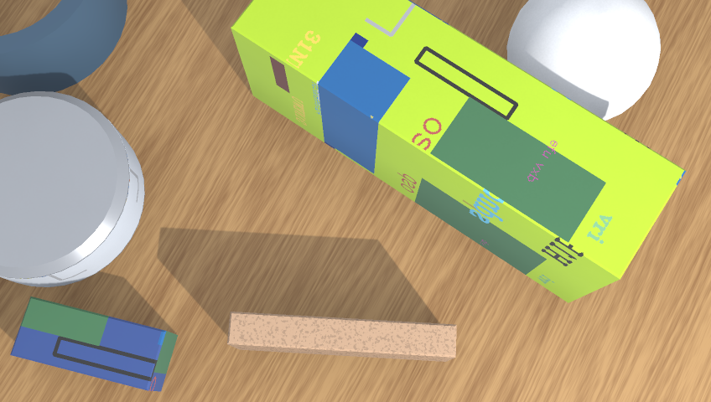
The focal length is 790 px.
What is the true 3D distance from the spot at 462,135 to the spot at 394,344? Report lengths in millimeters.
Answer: 89
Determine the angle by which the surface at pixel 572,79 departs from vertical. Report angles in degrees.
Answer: 40
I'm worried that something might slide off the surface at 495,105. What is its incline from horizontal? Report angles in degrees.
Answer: 0
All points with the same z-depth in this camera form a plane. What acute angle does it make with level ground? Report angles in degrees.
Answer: 14
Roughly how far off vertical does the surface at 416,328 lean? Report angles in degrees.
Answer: 89
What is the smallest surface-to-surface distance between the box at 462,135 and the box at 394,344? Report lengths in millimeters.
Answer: 43
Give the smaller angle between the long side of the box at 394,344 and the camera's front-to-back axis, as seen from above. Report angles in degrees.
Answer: 87
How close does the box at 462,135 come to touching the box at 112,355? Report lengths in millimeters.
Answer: 113
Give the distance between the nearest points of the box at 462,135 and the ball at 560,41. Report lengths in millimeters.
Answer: 9
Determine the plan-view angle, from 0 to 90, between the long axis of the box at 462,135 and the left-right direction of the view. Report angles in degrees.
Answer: 34
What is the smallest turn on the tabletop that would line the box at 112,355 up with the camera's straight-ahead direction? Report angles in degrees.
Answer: 76
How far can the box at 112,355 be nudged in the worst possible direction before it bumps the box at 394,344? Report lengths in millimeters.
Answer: 28
